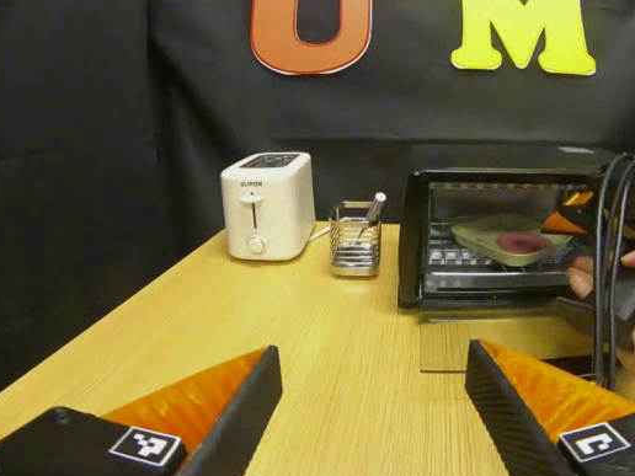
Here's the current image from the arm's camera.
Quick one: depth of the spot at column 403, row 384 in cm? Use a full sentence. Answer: From the look of it, the spot at column 403, row 384 is 33.7 centimeters from the camera.
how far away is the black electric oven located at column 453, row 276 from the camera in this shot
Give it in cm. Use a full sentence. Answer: From where the picture was taken, the black electric oven located at column 453, row 276 is about 45.9 centimeters away.
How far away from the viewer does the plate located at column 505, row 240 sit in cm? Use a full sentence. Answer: The camera sees the plate located at column 505, row 240 at a depth of 48.4 centimeters.
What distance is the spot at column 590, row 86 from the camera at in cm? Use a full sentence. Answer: The distance from the camera to the spot at column 590, row 86 comes out to 61.6 centimeters.
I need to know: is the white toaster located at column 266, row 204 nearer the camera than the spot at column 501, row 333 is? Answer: Nope
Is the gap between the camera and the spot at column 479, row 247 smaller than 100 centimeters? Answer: Yep
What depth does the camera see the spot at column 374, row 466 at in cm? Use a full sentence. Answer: Looking through the camera, the spot at column 374, row 466 is about 24.9 centimeters away.
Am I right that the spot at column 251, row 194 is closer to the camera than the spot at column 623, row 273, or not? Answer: Nope
